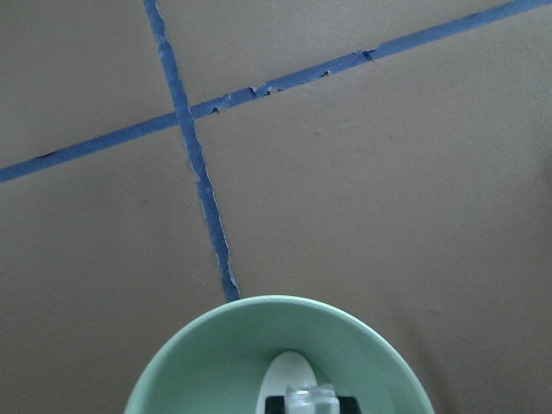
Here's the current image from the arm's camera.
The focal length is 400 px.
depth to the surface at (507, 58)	10.3 inches
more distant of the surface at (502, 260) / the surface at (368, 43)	the surface at (368, 43)
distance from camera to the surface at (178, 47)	11.1 inches
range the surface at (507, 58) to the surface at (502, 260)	5.3 inches
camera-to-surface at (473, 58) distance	10.4 inches
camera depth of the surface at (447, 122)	10.0 inches
